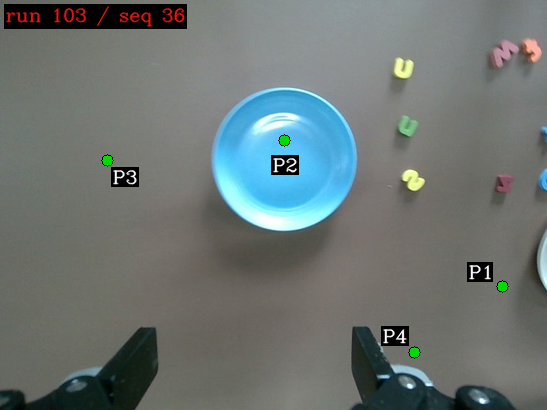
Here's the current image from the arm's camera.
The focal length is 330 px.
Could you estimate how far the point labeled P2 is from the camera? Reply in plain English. Depth: 47 centimetres.
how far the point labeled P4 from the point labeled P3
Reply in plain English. It's about 58 centimetres.
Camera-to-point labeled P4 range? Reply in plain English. Close to 56 centimetres.
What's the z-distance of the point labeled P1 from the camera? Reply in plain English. The point labeled P1 sits about 55 centimetres away.
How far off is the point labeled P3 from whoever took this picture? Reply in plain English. Approximately 47 centimetres.
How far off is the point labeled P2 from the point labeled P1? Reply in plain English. I'd say 44 centimetres.
